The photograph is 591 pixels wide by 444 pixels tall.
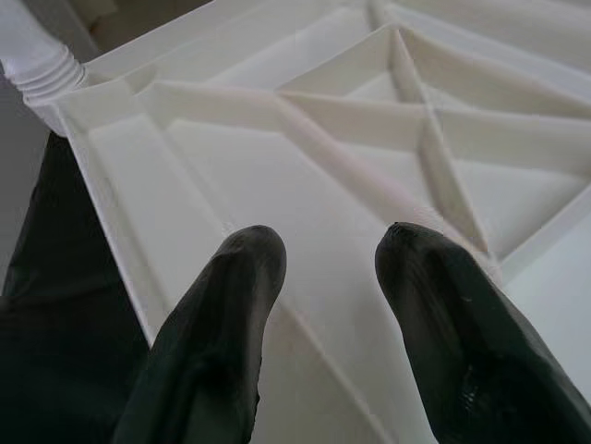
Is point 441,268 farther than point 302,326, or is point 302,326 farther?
point 302,326

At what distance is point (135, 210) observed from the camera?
177 millimetres

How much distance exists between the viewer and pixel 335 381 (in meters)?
0.10

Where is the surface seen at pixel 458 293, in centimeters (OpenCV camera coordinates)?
(2.7, 1.2, 6.4)

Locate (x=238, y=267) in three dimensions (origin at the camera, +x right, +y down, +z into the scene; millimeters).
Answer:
(-12, 9, 74)

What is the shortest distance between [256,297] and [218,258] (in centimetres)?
1.2

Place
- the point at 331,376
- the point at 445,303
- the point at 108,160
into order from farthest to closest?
the point at 108,160, the point at 331,376, the point at 445,303

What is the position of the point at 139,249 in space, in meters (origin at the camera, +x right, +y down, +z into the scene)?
(-0.069, 0.011, 0.162)

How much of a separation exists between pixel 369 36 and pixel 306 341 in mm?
173

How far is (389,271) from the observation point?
92 millimetres

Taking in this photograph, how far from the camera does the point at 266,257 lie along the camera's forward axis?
0.281ft

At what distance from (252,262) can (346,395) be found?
0.05 m

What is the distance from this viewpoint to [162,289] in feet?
0.48

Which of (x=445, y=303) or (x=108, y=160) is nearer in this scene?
(x=445, y=303)

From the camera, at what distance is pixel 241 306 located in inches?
2.68

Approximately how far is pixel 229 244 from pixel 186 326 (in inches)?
1.00

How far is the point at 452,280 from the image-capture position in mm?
66

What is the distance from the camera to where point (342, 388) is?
0.340ft

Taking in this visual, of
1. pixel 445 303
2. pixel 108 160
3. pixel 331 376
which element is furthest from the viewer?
pixel 108 160

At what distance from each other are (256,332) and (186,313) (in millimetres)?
14

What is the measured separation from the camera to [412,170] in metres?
0.17

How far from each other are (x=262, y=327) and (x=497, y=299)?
1.87 inches
